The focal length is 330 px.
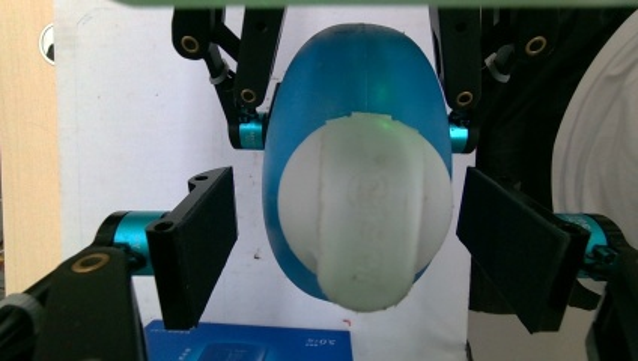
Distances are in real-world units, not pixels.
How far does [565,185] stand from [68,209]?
585 mm

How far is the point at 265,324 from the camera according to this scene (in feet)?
1.31

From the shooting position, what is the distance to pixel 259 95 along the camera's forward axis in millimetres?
114

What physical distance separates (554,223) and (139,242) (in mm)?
92

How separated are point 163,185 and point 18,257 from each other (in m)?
0.22

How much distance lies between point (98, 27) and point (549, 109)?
53.8cm

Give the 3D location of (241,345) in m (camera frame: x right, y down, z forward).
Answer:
(-0.086, 0.183, 0.361)

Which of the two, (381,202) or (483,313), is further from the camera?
(483,313)

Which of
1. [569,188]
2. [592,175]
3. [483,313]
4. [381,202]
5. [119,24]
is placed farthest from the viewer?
[483,313]

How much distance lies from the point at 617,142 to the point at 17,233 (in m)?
0.69

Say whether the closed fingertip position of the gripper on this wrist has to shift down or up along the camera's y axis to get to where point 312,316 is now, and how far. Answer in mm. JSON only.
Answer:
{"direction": "down", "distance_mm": 158}

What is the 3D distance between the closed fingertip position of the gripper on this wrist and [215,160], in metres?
0.31

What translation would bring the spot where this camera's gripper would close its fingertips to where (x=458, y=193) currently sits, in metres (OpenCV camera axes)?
(0.155, 0.008, 0.272)

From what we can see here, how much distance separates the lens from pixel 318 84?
0.09 m

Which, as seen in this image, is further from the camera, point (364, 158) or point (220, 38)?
point (220, 38)

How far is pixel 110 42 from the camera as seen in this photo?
38.7 cm

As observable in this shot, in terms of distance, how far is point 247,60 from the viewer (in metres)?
0.10

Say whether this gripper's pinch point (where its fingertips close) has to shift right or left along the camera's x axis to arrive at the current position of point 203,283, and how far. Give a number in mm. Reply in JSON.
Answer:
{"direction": "left", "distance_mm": 38}

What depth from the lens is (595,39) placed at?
1.143 ft

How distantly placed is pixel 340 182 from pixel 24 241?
525mm

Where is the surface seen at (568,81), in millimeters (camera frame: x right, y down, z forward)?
(279, -111, 363)

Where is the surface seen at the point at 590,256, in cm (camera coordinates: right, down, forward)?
(6.0, 1.7, 7.1)

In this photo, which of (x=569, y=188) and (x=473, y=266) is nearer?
(x=569, y=188)

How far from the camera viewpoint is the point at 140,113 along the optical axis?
39.0 centimetres

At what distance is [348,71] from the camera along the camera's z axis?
0.09 metres

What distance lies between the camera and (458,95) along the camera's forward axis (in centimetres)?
11.1

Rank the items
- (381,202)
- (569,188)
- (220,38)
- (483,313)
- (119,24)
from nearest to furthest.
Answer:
1. (381,202)
2. (220,38)
3. (569,188)
4. (119,24)
5. (483,313)
